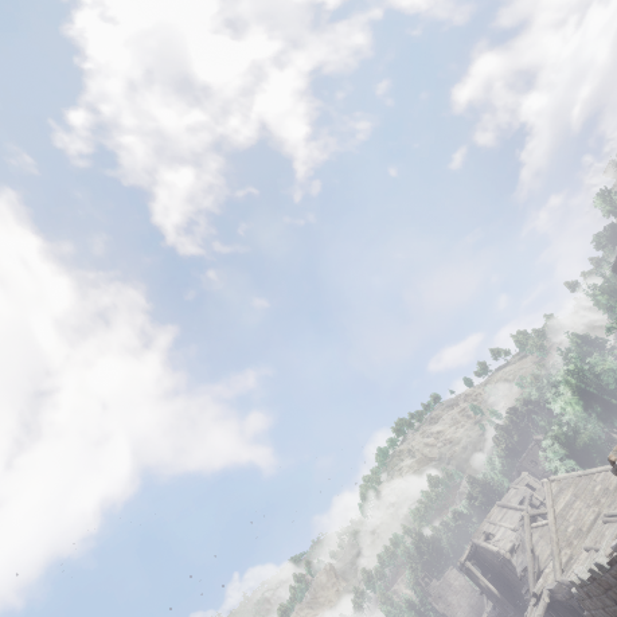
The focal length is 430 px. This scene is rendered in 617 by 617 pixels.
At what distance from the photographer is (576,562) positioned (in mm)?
24749

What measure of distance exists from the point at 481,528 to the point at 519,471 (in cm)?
2495

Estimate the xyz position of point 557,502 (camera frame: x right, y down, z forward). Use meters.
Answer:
(14.73, 11.40, 26.80)

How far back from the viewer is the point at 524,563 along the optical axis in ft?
112

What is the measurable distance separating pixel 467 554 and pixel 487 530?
3.19 m

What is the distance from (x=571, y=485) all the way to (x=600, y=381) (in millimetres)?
15223

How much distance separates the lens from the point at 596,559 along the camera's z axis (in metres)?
14.2

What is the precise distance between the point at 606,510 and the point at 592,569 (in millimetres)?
13764

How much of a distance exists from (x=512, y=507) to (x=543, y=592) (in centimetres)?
1716

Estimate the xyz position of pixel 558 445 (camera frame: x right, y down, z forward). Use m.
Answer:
(21.63, 11.74, 38.91)

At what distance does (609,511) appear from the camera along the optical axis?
25659mm

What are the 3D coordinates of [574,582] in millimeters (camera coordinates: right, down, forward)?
(9921, 10190, 17045)

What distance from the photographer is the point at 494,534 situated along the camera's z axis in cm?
4771

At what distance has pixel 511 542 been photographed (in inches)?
1494

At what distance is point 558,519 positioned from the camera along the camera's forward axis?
26334 mm

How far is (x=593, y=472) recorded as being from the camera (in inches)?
1070

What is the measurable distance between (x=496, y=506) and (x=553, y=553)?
76.8 feet

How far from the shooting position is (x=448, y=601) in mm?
68596
